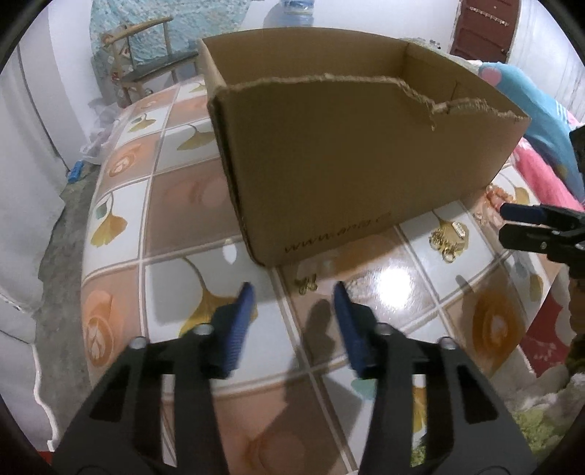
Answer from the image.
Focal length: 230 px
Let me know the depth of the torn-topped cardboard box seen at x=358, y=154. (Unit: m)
about 0.079 m

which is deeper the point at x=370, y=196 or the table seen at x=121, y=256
the table seen at x=121, y=256

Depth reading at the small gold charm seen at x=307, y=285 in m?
about 0.138 m

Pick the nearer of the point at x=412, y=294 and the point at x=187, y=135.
the point at x=412, y=294

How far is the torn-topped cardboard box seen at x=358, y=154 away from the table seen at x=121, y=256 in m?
about 0.183 m

